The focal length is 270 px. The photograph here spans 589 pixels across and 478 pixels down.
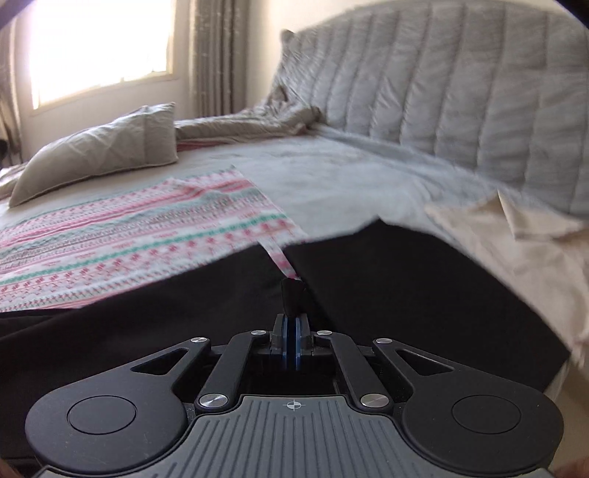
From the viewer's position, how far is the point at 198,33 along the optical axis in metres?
1.56

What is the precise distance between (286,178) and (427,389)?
1.899 ft

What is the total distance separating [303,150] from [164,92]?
1.82 meters

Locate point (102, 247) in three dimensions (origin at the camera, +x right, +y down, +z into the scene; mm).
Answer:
(-299, -11, 344)

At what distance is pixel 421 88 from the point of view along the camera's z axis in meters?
0.64

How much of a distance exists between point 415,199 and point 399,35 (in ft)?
2.09

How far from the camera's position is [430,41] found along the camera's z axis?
1.841ft

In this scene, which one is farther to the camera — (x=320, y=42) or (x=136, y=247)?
(x=320, y=42)

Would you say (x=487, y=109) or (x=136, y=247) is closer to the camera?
(x=136, y=247)

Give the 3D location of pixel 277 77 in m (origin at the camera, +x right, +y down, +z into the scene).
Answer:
(-0.110, -1.019, 1.334)

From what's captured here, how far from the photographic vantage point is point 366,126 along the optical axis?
85.3 cm

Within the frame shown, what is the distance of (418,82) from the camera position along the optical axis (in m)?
0.64

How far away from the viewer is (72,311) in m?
0.22

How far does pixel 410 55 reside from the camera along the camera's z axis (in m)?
0.64

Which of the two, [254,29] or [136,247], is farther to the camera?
[254,29]

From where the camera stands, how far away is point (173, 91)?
1853mm

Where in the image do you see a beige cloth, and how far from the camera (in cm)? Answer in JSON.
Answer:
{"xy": [515, 228], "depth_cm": 37.2}

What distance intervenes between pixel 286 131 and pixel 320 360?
1.09 meters
